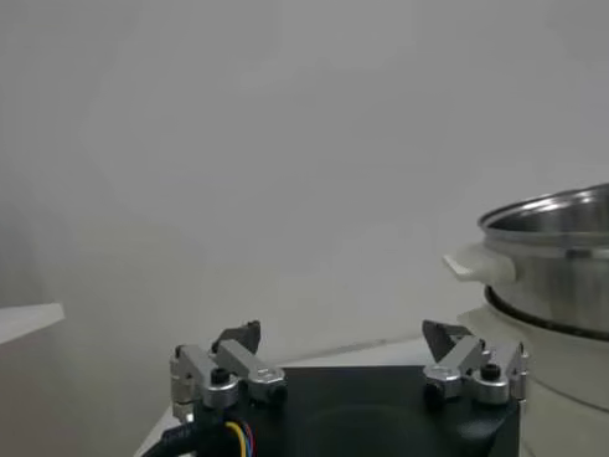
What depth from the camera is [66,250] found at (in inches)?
28.13

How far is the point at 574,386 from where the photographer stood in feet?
0.940

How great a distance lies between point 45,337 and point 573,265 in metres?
0.815

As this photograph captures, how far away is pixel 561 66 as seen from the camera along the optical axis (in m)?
0.630

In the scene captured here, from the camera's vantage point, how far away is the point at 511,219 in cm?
43.5

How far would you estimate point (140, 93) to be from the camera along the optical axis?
2.213 ft

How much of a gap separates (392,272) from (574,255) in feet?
1.417

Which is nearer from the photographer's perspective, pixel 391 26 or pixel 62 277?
pixel 391 26

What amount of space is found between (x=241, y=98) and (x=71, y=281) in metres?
0.431

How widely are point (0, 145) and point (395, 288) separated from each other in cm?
70.6

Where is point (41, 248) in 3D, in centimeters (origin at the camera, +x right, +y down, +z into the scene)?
(-45.3, 3.5, 71.7)

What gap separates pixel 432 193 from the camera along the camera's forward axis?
66.7 cm

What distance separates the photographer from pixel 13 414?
0.759 m

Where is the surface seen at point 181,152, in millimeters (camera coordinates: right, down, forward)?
(-202, -126, 682)

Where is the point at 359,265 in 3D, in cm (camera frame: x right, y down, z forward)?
(9.3, 6.2, 68.9)

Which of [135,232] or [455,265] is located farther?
[135,232]

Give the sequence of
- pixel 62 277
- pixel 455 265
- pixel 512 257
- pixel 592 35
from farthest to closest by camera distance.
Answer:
pixel 62 277 > pixel 592 35 > pixel 455 265 > pixel 512 257

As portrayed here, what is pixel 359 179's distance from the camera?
671 mm

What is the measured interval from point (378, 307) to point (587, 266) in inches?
18.01

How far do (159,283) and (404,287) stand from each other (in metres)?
0.423

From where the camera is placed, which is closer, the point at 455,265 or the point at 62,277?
the point at 455,265

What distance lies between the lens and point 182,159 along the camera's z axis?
68.4 centimetres

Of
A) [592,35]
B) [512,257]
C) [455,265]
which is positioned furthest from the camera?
[592,35]
